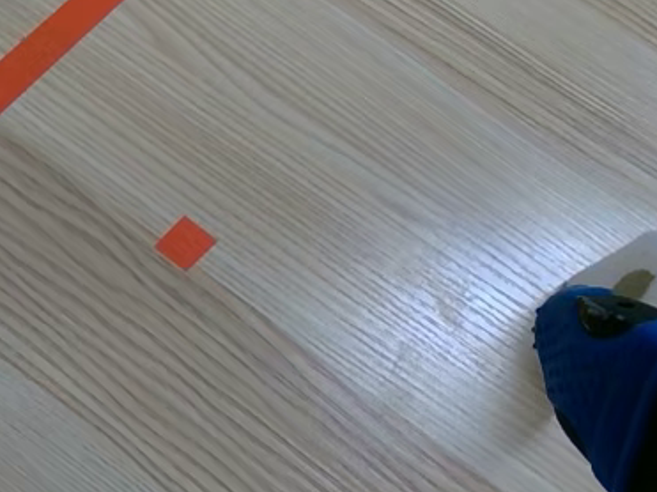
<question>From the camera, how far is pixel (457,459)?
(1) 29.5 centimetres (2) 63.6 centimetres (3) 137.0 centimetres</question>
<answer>1</answer>
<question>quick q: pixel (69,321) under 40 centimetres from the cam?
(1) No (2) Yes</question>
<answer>2</answer>
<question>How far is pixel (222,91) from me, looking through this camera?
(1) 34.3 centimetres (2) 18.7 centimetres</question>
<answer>1</answer>
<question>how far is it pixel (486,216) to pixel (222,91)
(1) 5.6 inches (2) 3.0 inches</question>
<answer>1</answer>
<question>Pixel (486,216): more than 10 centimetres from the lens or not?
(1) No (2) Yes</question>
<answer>2</answer>
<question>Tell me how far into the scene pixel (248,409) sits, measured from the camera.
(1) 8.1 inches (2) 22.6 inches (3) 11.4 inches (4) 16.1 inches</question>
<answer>3</answer>
